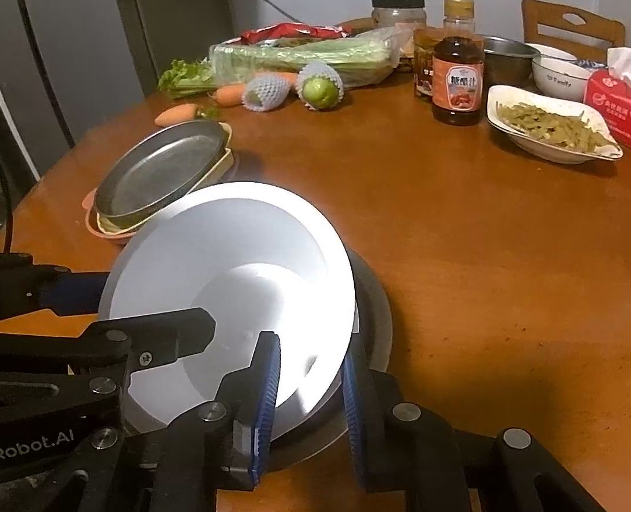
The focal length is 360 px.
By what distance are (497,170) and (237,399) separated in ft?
1.063

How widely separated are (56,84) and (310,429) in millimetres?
1411

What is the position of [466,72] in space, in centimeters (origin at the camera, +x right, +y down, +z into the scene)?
(16.7, -20.1, 33.3)

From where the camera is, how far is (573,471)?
0.406 ft

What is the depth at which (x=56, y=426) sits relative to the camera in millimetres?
56

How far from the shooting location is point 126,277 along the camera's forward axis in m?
0.144

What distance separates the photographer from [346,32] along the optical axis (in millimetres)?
541

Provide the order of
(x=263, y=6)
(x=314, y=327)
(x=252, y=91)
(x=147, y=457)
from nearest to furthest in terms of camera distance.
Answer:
(x=147, y=457), (x=314, y=327), (x=252, y=91), (x=263, y=6)

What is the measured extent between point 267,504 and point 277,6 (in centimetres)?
159.1

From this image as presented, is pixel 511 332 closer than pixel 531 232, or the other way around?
pixel 511 332

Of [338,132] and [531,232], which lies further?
[338,132]

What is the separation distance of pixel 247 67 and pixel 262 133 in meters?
0.163

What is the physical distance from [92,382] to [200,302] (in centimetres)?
9.5

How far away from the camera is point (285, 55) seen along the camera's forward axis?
18.02 inches

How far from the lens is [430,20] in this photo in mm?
1139

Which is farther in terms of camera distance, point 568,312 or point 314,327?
point 568,312

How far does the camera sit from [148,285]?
15.1cm

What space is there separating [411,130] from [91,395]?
399mm

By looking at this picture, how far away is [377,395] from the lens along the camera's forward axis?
0.289 ft

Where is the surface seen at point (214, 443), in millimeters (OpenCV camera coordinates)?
(-22, 41, 69)

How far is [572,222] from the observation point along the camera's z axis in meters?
0.248

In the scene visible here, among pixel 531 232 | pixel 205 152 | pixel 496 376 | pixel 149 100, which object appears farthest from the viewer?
pixel 149 100

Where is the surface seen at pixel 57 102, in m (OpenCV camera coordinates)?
(-0.959, -0.567, 0.993)
